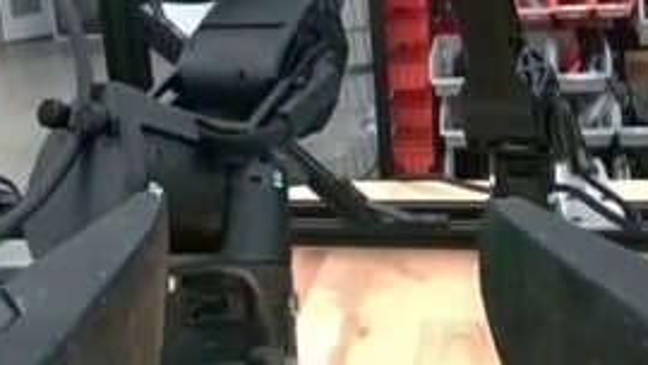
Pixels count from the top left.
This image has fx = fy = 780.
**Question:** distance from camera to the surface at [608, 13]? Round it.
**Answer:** approx. 2.1 m

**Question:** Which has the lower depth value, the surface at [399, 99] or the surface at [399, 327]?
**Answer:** the surface at [399, 327]

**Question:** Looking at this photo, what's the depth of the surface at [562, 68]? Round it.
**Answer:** approx. 2.3 m

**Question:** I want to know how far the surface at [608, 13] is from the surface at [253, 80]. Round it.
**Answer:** approx. 2.0 m

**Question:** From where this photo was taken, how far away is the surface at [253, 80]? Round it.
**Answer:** approx. 0.3 m

